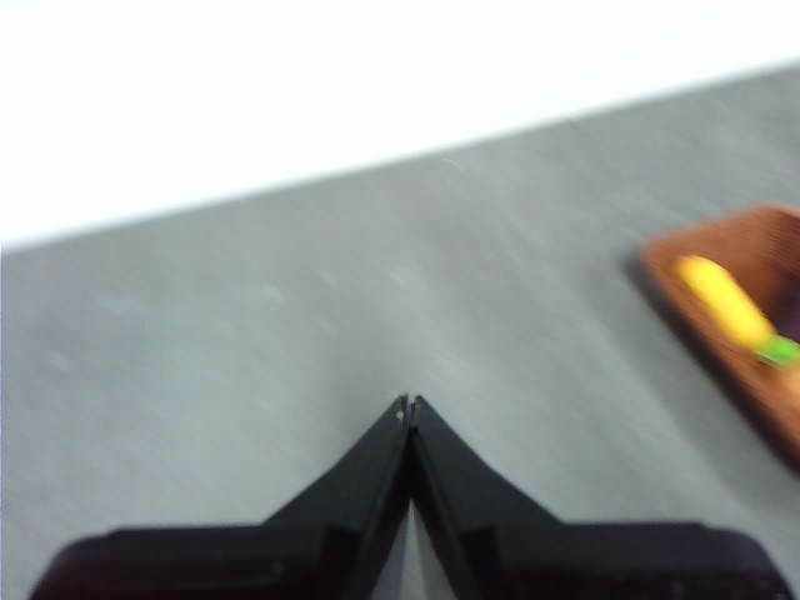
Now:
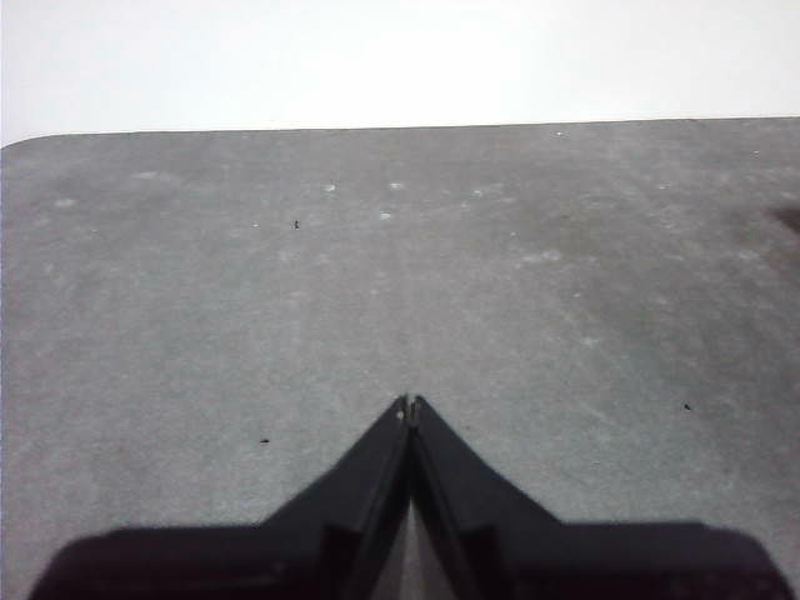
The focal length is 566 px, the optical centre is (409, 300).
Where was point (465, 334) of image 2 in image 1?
hidden
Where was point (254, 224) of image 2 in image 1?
[219, 361]
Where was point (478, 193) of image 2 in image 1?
[389, 280]
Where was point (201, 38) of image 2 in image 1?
[111, 152]
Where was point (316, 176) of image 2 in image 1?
[253, 280]
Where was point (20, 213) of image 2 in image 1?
[22, 383]
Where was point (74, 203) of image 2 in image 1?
[61, 360]
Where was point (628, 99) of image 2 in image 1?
[504, 122]
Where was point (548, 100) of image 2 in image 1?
[436, 137]
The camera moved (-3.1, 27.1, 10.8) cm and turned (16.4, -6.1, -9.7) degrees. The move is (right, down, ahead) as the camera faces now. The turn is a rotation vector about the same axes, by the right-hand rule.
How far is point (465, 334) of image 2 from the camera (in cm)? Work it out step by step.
Match in image 1: hidden, so can't triangulate
Depth ≈ 35.2 cm
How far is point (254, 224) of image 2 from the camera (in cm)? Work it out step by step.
Match in image 1: (219, 361)
Lens distortion: small
Corrected for the turn = (219, 361) rotated by (-16.4, 6.1, 9.7) degrees = (252, 499)
Shift in y = 499 - 224 = 275 px
Pixels from centre = 499 - 300 = 199 px
Depth = (focal length * move down - pixels from centre * move ahead) / shift = (566 * 27.1 - 199 * 10.8) / 275 = (15338.6 - 2149.2) / 275 = 13189.4 / 275 = 48.0 cm
